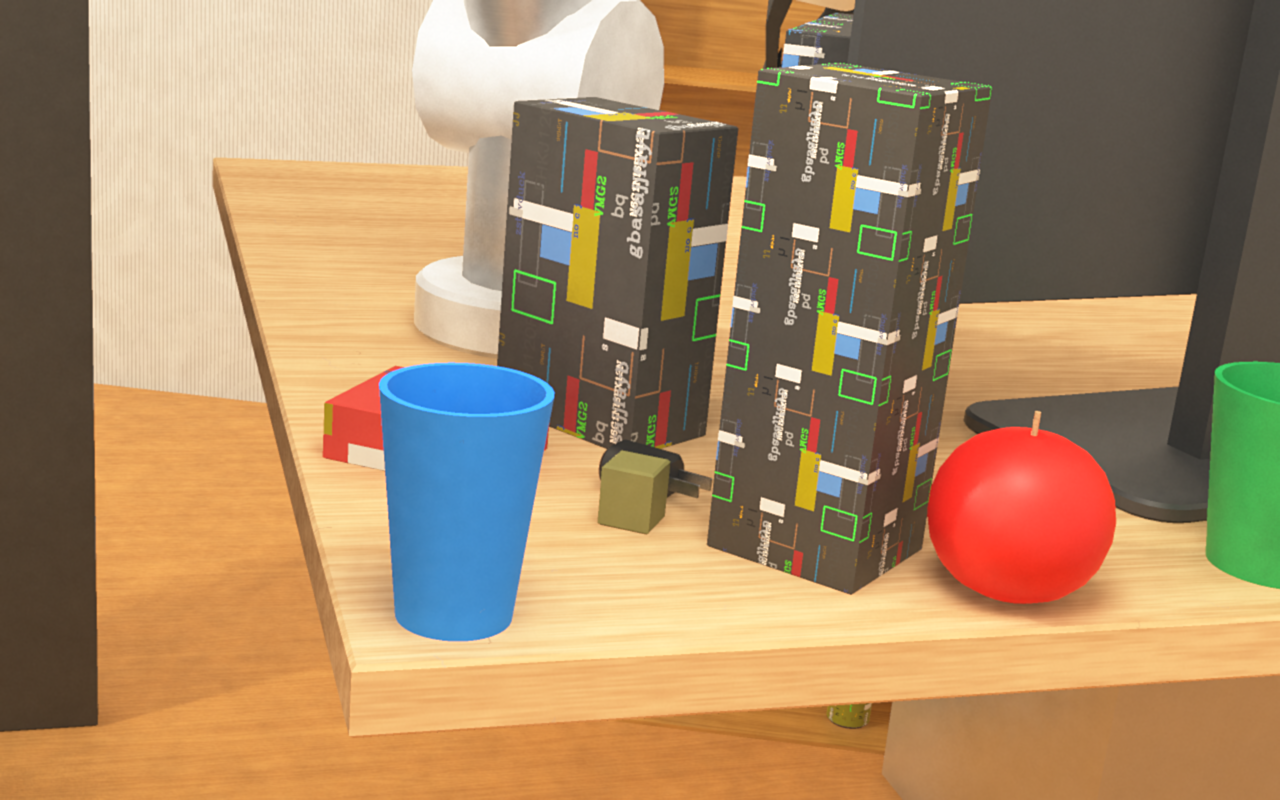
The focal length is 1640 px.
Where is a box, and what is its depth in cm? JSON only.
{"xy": [844, 317], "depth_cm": 66.7}
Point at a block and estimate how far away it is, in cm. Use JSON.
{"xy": [633, 492], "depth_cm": 73.3}
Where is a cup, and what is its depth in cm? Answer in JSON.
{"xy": [460, 492], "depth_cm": 59.4}
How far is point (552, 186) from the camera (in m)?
0.83
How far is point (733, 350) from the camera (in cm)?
70.1
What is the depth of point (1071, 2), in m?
0.78
